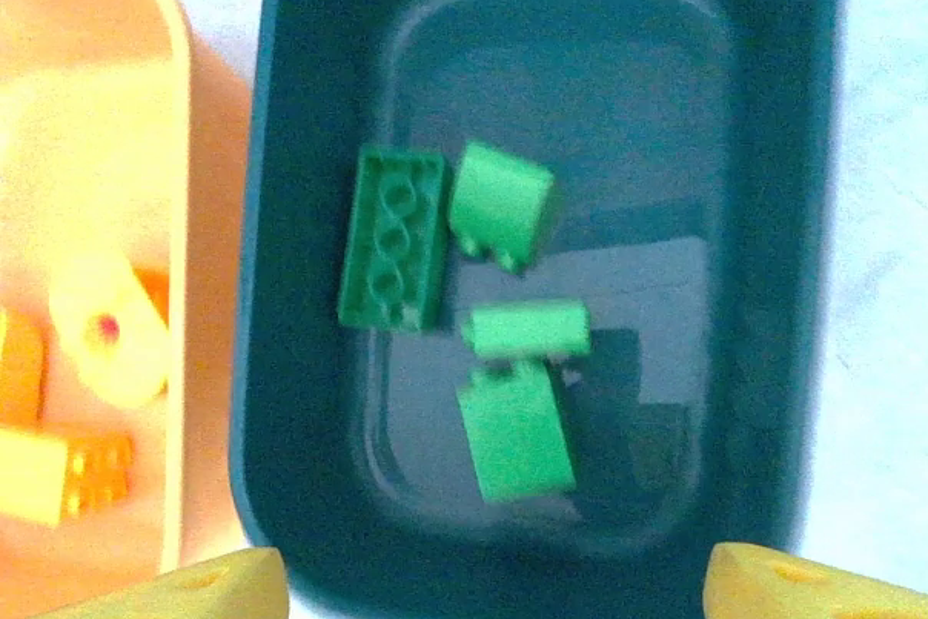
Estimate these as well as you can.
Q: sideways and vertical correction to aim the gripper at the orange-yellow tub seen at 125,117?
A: 16.1 centimeters left and 4.8 centimeters up
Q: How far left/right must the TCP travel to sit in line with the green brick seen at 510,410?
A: 0.7 centimeters right
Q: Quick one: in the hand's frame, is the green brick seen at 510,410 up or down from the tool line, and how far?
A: 3.4 centimeters down
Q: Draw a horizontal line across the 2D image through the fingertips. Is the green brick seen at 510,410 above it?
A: yes
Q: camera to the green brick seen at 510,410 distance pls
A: 20.1 centimeters
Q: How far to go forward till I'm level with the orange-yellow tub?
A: 21.4 centimeters
